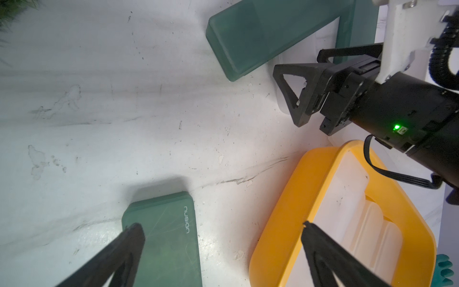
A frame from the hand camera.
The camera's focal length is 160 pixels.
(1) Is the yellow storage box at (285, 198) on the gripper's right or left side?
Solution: right
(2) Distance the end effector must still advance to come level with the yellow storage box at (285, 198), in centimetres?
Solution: 11
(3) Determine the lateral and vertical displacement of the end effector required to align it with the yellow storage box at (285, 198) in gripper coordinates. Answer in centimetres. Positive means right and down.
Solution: 8, 8
